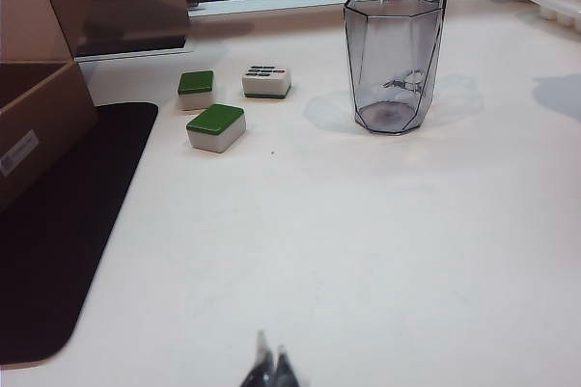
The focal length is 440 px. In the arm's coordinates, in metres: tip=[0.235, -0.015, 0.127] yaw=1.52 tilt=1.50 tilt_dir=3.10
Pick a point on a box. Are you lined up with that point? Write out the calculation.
Box: at (48, 111)
Spot straight below the gripper: below the picture
Gap right in the picture ≈ -0.215 m
Gap up in the picture ≈ 0.262 m
Picture right, in the arm's axes = (cos(yaw), sin(yaw)) = (cos(1.52), sin(1.52)) = (0.051, 0.999)
Picture up, in the arm's axes = (-sin(yaw), cos(yaw)) = (-0.999, 0.051)
Move = gap right × picture right + gap up × picture up = -0.215 × (0.051, 0.999) + 0.262 × (-0.999, 0.051) = (-0.273, -0.201) m
New position = tip + move = (0.235, -0.015) + (-0.273, -0.201) = (-0.038, -0.216) m
Length of the move = √((-0.273)² + (-0.201)²) = 0.339 m
Lined up (within 0.02 m)? 0.339 ≥ 0.02, so no
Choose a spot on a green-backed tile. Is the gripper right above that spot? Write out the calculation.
Green-backed tile: at (194, 82)
Spot straight below the gripper: below the picture
Gap right in the picture ≈ -0.125 m
Gap up in the picture ≈ 0.361 m
Picture right, in the arm's axes = (cos(yaw), sin(yaw)) = (cos(1.52), sin(1.52)) = (0.051, 0.999)
Picture up, in the arm's axes = (-sin(yaw), cos(yaw)) = (-0.999, 0.051)
Move = gap right × picture right + gap up × picture up = -0.125 × (0.051, 0.999) + 0.361 × (-0.999, 0.051) = (-0.367, -0.106) m
New position = tip + move = (0.235, -0.015) + (-0.367, -0.106) = (-0.132, -0.121) m
Length of the move = √((-0.367)² + (-0.106)²) = 0.382 m
Lined up (within 0.02 m)? 0.382 ≥ 0.02, so no
